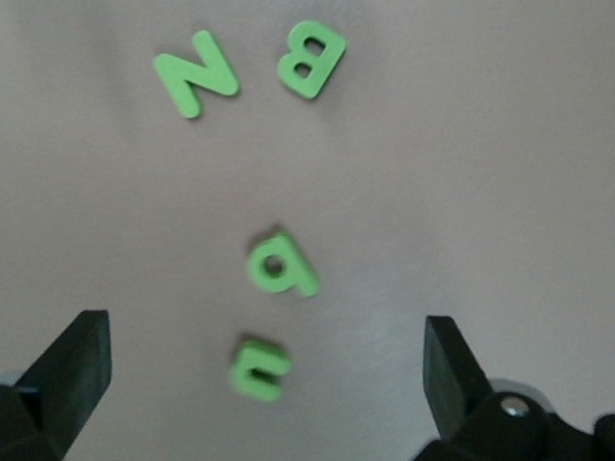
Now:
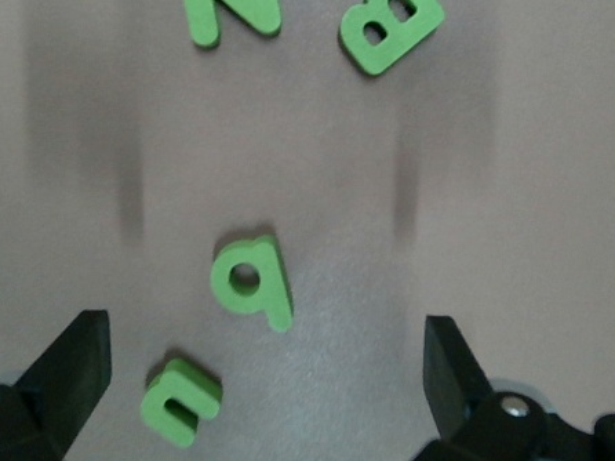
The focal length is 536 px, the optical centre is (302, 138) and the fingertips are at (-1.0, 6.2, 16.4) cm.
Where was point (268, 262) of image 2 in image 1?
[288, 251]
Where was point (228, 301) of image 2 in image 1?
[266, 285]
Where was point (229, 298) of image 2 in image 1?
[267, 283]
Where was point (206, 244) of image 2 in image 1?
[239, 252]
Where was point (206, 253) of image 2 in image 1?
[241, 258]
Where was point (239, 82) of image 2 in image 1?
[224, 133]
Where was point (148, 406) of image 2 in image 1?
[235, 377]
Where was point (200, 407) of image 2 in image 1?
[274, 368]
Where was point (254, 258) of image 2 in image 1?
[276, 250]
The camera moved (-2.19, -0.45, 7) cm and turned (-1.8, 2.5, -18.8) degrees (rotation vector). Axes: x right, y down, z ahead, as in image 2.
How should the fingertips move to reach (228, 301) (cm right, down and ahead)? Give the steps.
In image 1: (266, 285)
Lens distortion: small
Without the rotation = (266, 285) rotated by (1.8, -2.5, 18.8) degrees = (200, 245)
Disparity in y = 245 - 301 = -56 px
Pixels from centre = 245 - 138 = 107 px
Depth = (focal length * move down - pixels from centre * move ahead) / disparity = (536 * (-0.45) - 107 * 7) / (-56) = (-241.2 - 749) / (-56) = -990.2 / (-56) = 17.7 cm
Right of the camera = (x - centre x) * depth / focal length = (228 - 302) * 17.7 / 536 = -2.4 cm
Down from the camera = (y - centre y) * depth / focal length = (301 - 138) * 17.7 / 536 = 5.4 cm
From the fingertips = (right, down, depth) - fingertips = (-2.4, 5.4, 17.7) - (-1.0, 6.2, 16.4) = (-1.4, -0.8, 1.3) cm
Would closing now pinch that exact spot? maybe
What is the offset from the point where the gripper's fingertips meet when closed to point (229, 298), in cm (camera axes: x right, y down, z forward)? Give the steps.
In image 1: (267, 283)
Lens distortion: small
Without the rotation = (267, 283) rotated by (1.8, -2.5, 18.8) degrees = (202, 243)
Disparity in y = 243 - 298 = -55 px
Pixels from centre = 243 - 138 = 105 px
Depth = (focal length * move down - pixels from centre * move ahead) / disparity = (536 * (-0.45) - 105 * 7) / (-55) = (-241.2 - 735) / (-55) = -976.2 / (-55) = 17.7 cm
Right of the camera = (x - centre x) * depth / focal length = (229 - 302) * 17.7 / 536 = -2.4 cm
Down from the camera = (y - centre y) * depth / focal length = (298 - 138) * 17.7 / 536 = 5.3 cm
From the fingertips = (right, down, depth) - fingertips = (-2.4, 5.3, 17.7) - (-1.0, 6.2, 16.4) = (-1.4, -0.9, 1.3) cm
Would closing now pinch that exact spot? maybe
